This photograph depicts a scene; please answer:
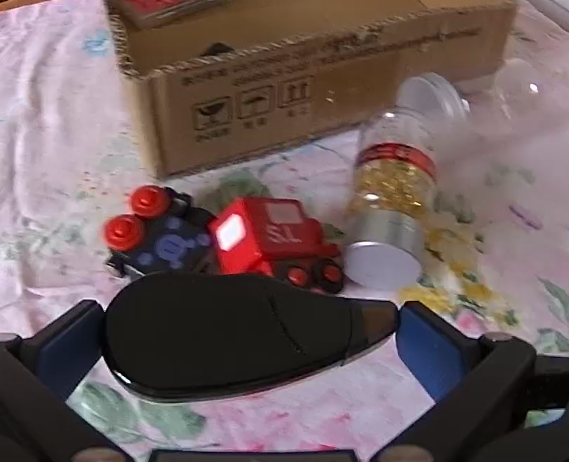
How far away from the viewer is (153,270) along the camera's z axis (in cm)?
22.6

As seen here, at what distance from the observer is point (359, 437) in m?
0.215

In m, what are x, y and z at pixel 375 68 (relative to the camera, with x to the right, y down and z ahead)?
(0.053, -0.092, 0.285)

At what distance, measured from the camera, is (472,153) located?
317mm

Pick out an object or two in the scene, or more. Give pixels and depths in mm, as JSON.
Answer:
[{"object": "red toy train", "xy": [273, 243], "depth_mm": 221}, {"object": "black computer mouse", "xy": [238, 338], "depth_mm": 139}, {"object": "pink floral sheet", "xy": [14, 135], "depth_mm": 304}, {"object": "capsule jar", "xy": [392, 205], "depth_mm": 238}]

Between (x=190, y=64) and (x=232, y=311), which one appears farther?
(x=190, y=64)

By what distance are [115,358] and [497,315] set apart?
19.6 centimetres

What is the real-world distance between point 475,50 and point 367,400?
0.737ft

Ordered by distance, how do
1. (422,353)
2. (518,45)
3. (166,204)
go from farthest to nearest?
(518,45) → (166,204) → (422,353)

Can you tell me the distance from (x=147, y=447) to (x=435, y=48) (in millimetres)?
265

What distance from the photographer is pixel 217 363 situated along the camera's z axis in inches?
5.27

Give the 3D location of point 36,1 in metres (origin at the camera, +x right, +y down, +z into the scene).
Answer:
(-0.226, -0.207, 0.403)

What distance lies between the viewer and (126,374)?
13.0cm

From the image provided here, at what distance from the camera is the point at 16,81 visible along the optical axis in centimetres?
33.5

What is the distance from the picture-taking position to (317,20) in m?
0.366

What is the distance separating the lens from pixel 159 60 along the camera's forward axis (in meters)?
0.325

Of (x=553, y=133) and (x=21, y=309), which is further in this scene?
(x=553, y=133)

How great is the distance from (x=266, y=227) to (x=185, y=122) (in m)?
0.077
